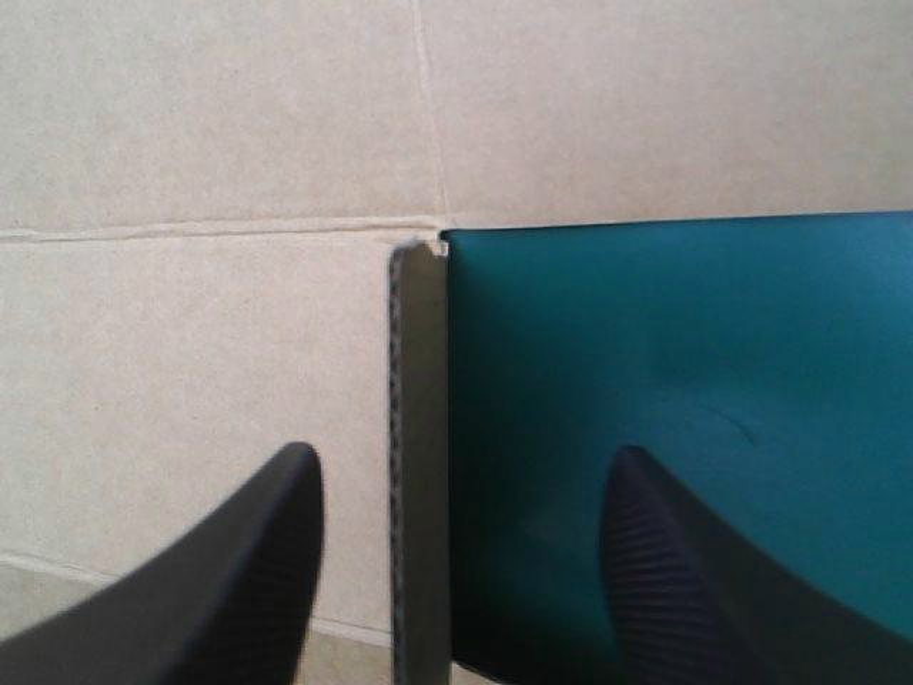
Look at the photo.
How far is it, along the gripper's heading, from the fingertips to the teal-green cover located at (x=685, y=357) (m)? About 0.034 m along the axis.
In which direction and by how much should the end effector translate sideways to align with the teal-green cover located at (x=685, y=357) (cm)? Something like 4.8 cm right.
